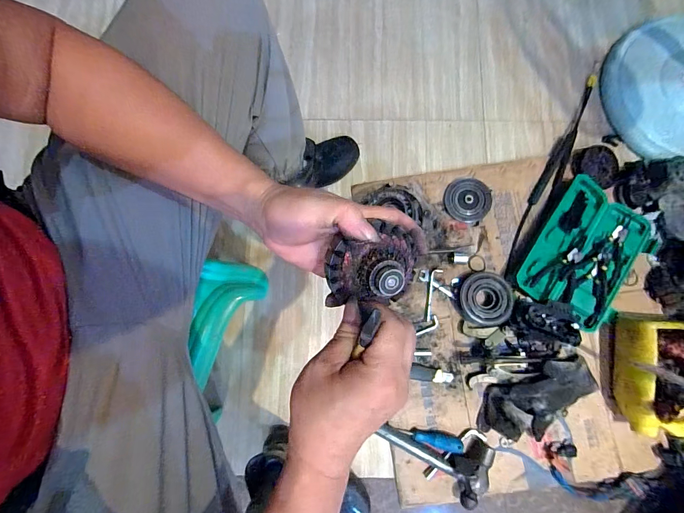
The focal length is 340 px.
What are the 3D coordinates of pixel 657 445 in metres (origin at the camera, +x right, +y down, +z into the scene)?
(0.646, 0.387, 0.686)

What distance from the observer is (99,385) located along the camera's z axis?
1.094ft

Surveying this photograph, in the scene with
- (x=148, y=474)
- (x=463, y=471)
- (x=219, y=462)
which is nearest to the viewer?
(x=148, y=474)

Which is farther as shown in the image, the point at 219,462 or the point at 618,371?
the point at 618,371

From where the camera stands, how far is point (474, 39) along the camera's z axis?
86.8 centimetres

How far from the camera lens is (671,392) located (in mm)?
607

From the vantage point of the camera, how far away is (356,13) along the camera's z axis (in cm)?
88.0

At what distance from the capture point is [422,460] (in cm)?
67.7

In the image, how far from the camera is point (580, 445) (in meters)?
0.685

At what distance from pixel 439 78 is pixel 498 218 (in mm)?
387

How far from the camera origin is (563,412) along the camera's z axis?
69.2 cm

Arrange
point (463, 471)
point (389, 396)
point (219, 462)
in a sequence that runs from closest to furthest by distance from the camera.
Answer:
1. point (389, 396)
2. point (219, 462)
3. point (463, 471)

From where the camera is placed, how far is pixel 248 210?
29.5 centimetres

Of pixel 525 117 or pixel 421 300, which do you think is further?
pixel 525 117

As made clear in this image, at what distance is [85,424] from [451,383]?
2.072 ft

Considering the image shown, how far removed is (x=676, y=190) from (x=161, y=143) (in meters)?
1.008

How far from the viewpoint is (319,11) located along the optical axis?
894 millimetres

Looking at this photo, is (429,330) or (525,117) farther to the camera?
(525,117)

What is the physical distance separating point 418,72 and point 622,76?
0.505m

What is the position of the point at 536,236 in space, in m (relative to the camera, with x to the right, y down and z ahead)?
(0.435, -0.045, 0.749)

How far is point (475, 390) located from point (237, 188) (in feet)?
2.178

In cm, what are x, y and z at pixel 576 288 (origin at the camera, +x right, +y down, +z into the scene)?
(51.5, 7.0, 73.6)

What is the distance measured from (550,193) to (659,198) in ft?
0.789
